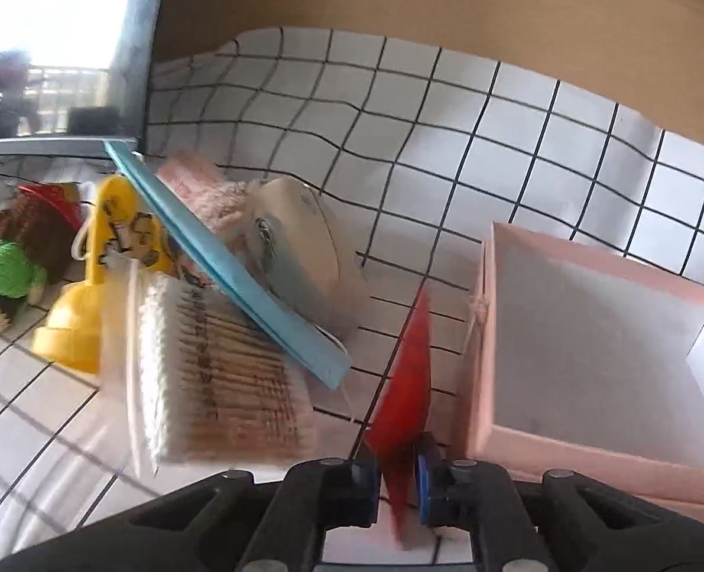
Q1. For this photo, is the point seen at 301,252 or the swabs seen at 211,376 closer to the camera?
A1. swabs

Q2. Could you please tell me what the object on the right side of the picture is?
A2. It is an open pink box with a pale interior.

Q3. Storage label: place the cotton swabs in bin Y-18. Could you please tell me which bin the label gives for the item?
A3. Bin Y-18

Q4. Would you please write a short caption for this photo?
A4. Gripper among small items on a checked cloth

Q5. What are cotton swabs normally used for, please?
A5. Cleaning small areas or applying products

